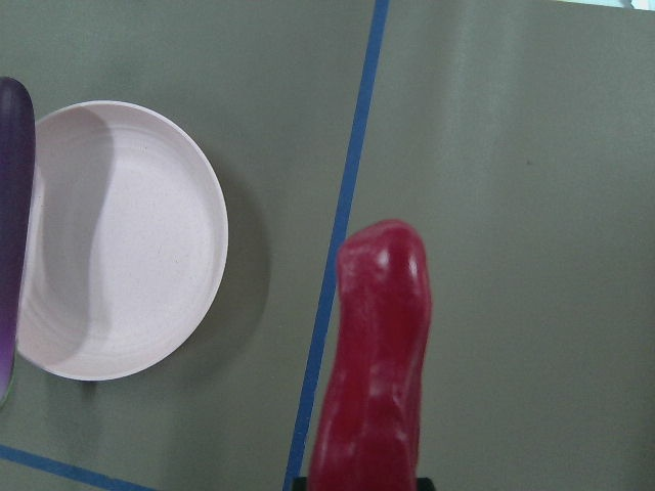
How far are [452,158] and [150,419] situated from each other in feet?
0.960

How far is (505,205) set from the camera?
0.329 meters

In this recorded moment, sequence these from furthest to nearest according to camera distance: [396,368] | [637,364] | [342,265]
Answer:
[637,364] → [342,265] → [396,368]

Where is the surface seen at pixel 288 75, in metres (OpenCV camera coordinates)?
(-0.030, -0.130, 0.357)

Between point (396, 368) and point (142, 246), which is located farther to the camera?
point (142, 246)

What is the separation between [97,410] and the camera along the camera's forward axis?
36.0 centimetres

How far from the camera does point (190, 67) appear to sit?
1.209 ft

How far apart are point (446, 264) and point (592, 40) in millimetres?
185

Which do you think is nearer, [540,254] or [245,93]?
[540,254]

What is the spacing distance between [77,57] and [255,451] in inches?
13.33

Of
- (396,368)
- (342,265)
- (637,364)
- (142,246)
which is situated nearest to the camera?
(396,368)

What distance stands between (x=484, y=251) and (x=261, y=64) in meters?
0.215

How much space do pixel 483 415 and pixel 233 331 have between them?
0.184 metres

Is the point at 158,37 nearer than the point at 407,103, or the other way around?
the point at 407,103

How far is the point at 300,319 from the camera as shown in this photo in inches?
13.52

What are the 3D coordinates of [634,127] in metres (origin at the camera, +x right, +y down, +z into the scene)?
(0.208, -0.082, 0.321)

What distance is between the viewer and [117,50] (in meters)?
0.378

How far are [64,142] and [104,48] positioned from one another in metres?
0.084

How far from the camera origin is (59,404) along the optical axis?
1.196 ft

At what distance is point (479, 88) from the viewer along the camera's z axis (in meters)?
0.336

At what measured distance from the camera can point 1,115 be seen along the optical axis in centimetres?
30.9

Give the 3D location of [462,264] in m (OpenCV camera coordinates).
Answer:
(0.094, 0.012, 0.330)

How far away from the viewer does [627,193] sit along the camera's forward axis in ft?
1.047
